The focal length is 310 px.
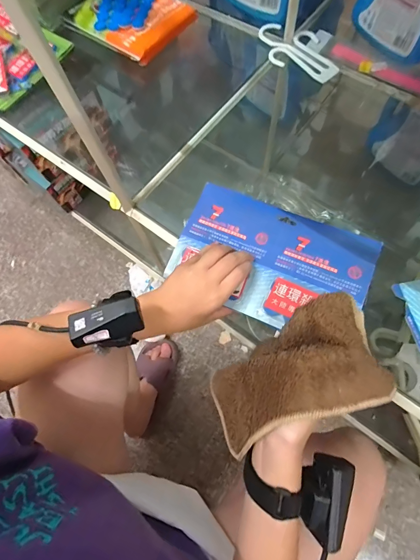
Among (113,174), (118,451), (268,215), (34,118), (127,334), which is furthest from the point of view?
(34,118)

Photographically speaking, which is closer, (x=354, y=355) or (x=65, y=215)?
(x=354, y=355)

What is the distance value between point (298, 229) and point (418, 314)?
0.548 feet

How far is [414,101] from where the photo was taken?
1.589 ft

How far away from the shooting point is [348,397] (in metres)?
0.25

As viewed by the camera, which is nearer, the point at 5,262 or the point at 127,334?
the point at 127,334

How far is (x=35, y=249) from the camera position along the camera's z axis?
3.108 feet

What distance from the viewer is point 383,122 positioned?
80.0cm

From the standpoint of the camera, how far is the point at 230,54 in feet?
2.19

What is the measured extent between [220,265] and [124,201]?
0.556 feet

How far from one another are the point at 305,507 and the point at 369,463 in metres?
0.26

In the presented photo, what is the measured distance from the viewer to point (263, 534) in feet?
0.91

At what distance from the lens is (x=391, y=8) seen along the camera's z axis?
462 millimetres

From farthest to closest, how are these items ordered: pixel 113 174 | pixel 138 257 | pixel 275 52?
pixel 138 257 → pixel 275 52 → pixel 113 174

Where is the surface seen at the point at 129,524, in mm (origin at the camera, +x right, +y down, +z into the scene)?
(-71, 218, 279)

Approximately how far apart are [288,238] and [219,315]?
13.2cm

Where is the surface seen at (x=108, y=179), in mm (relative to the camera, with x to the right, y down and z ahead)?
(-120, -120, 371)

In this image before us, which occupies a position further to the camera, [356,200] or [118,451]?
[356,200]

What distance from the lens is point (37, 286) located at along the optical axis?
901mm

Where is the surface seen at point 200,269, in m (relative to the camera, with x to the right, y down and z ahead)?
(-0.011, -0.012, 0.350)

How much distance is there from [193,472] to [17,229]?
33.51 inches

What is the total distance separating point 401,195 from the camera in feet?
2.86

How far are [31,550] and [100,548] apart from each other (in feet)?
0.18
